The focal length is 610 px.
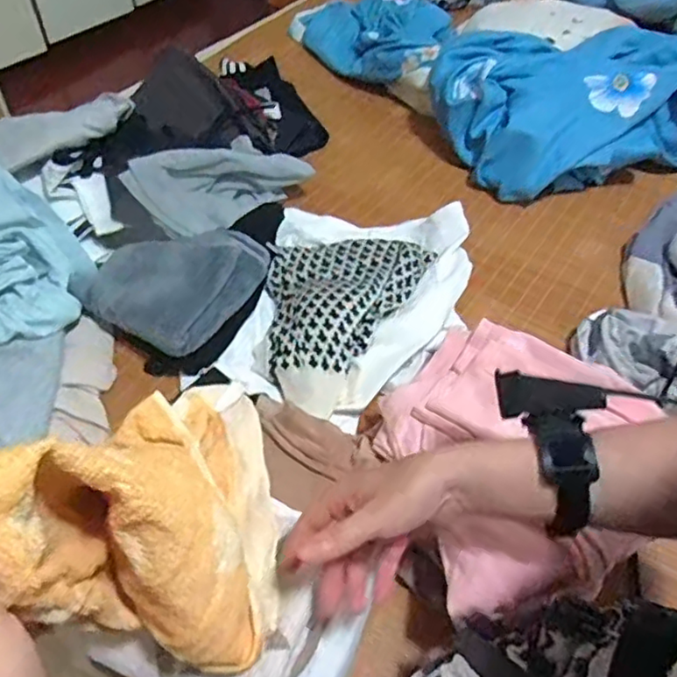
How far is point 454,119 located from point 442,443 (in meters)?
0.61

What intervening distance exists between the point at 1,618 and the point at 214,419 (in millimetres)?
374

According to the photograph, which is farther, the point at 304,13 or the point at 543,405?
the point at 304,13

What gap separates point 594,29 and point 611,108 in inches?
14.68

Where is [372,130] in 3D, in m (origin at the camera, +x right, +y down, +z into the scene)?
(0.062, -0.374, 1.077)

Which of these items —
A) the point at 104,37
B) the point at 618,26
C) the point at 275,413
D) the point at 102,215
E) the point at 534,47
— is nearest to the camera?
the point at 275,413

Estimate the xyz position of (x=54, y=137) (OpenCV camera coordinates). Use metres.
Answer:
(-0.375, -0.266, 0.805)

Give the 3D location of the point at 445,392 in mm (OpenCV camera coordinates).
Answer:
(105, 52, 602)

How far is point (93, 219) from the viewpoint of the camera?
2.606 feet

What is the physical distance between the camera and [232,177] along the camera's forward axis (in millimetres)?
885

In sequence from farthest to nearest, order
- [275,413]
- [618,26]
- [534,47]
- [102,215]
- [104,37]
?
[104,37], [618,26], [534,47], [102,215], [275,413]

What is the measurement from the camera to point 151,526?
13.73 inches

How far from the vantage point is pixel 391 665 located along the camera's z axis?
0.55m

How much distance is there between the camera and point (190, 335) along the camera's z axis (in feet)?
2.29

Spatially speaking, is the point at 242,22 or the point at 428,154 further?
the point at 242,22

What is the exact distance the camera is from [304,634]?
0.50m

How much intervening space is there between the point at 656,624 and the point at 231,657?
0.28 m

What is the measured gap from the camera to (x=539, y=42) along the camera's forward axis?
3.273ft

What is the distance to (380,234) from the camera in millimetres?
847

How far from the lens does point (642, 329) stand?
73.1cm

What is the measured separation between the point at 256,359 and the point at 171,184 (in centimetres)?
28.3

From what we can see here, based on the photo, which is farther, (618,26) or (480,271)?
(618,26)

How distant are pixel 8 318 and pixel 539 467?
593 mm
